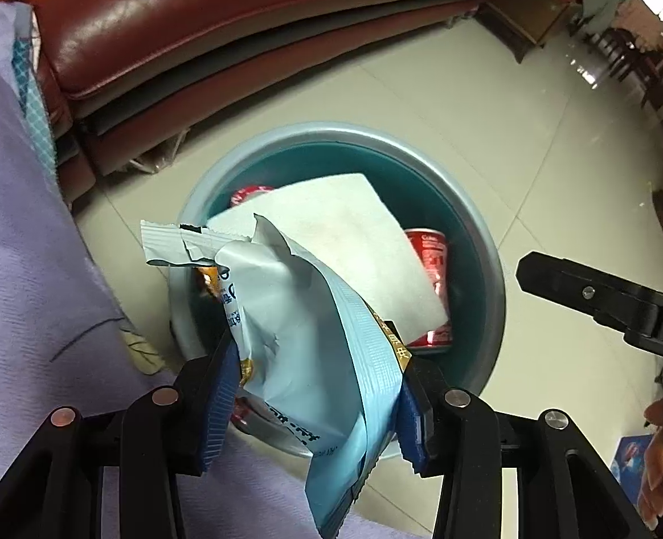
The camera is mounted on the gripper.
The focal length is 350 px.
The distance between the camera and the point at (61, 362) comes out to ten centimetres.
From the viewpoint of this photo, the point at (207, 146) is sixty-nine centimetres away.
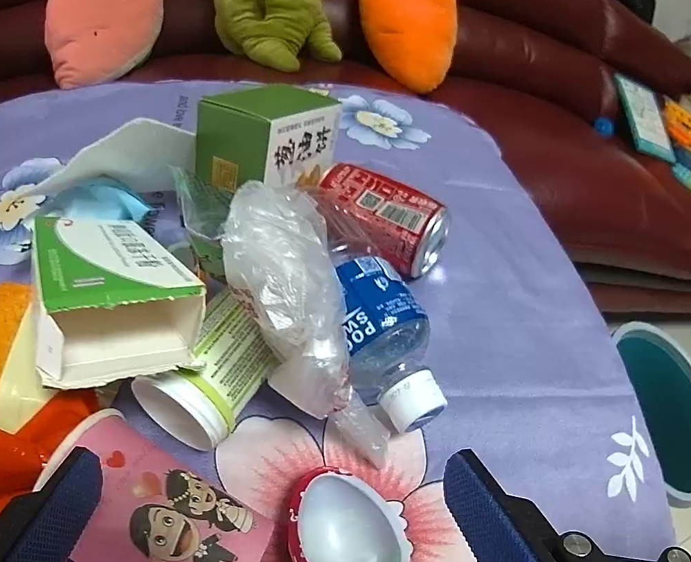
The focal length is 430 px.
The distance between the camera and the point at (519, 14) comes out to one hundred centimetres.
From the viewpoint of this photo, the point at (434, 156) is forty-seven centimetres away.
